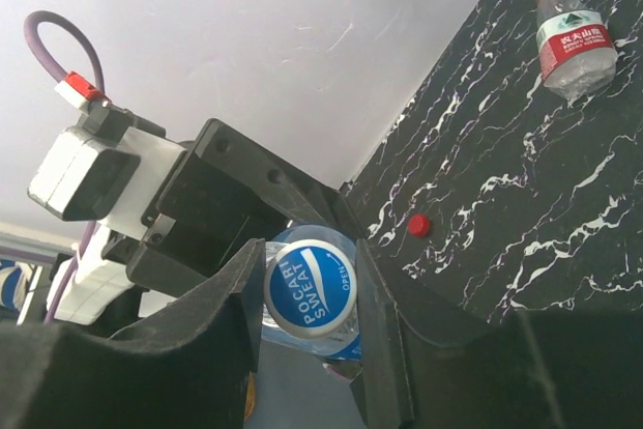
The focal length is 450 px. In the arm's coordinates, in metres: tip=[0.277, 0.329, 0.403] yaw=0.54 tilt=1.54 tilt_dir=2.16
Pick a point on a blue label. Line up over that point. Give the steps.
Blue label: at (310, 281)
Where the gripper would land: (312, 244)
Error right in the image ≈ 0.006 m
Error up in the image ≈ -0.017 m
Image right, in the arm's axes = (cos(yaw), sin(yaw)) = (cos(0.54), sin(0.54)) = (0.858, 0.514)
Image up, in the arm's axes = (-sin(yaw), cos(yaw)) = (-0.514, 0.858)
Move = error right × image right + error up × image up = 0.006 × (0.858, 0.514) + (-0.017) × (-0.514, 0.858) = (0.014, -0.012) m
New position = tip + move = (0.277, 0.329) + (0.014, -0.012) = (0.291, 0.317) m
Distance to move = √(0.014² + (-0.012)²) = 0.018 m
Lined up before moving (within 0.02 m)? 0.018 < 0.02, so yes
